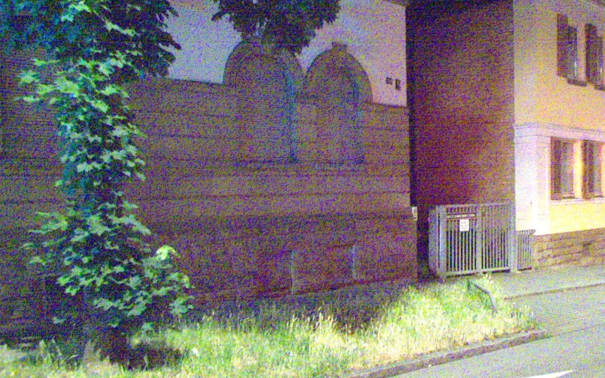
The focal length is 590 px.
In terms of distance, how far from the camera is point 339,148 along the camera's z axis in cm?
1053

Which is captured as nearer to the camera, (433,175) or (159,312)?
(159,312)

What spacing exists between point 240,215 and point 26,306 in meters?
3.18

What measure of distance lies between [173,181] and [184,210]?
1.37 ft

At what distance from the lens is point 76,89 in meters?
4.73

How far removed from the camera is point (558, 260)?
1499cm

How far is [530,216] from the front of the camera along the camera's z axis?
14672mm

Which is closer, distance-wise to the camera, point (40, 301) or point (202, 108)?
point (40, 301)

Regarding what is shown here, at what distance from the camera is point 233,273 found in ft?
28.9

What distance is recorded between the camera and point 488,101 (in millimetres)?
15611

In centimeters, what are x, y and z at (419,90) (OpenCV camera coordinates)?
(344, -276, 1738)

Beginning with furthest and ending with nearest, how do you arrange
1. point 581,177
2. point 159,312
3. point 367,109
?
point 581,177 → point 367,109 → point 159,312

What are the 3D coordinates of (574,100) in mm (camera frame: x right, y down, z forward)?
(7205, -2264, 15640)

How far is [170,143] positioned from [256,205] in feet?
5.49

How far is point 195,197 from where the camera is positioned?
28.1ft

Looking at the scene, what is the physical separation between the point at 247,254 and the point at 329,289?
1860mm

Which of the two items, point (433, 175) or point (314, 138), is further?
point (433, 175)

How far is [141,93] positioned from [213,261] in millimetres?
2457

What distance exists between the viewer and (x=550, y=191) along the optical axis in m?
14.8

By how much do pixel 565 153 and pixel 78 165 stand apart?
1457 centimetres

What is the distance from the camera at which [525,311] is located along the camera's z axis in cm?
784

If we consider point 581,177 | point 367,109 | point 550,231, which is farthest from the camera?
point 581,177

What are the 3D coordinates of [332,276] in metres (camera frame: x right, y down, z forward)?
(0.53, 1.46, 10.22)
